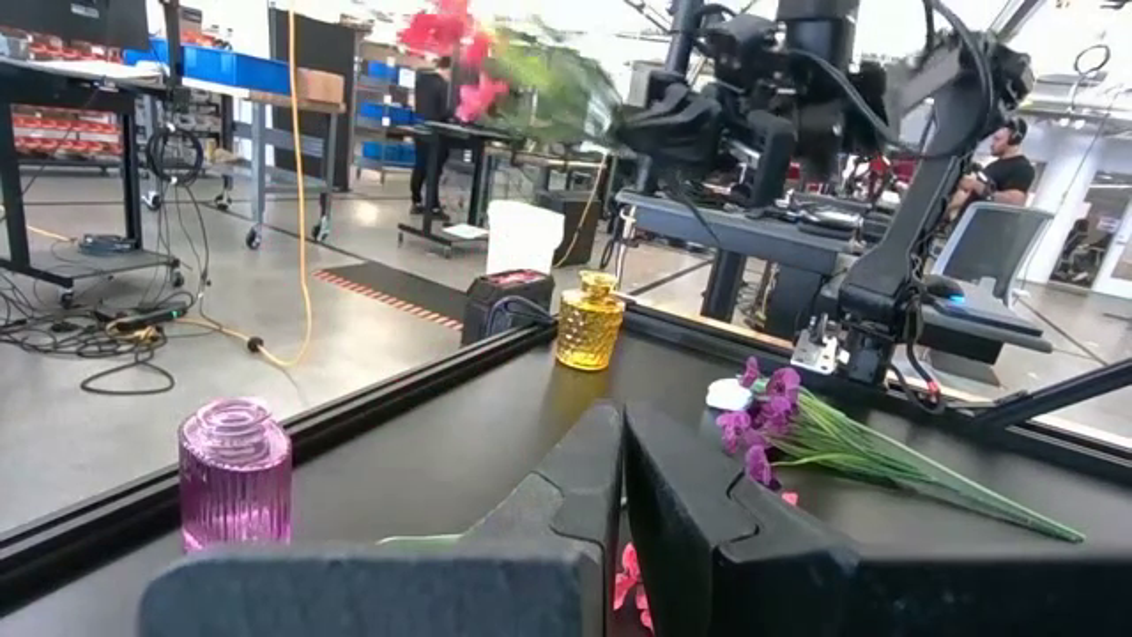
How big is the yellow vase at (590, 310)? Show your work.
Physical size: about 11.2 cm
Edge pixels: (582, 370), (596, 270)
Size in pixels = sqrt((596 - 582)^2 + (370 - 270)^2) = 101 px
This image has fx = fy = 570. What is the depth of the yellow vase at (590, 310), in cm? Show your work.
Distance from the camera = focal length * physical size / size in pixels = 570 * 11.2 / 101 = 63.2 cm
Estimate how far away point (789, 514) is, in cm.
6.4
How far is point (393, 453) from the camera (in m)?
0.425
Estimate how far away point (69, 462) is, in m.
1.571
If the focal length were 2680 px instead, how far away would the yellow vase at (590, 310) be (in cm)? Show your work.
Distance from the camera = focal length * physical size / size in pixels = 2680 * 11.2 / 101 = 297.2 cm
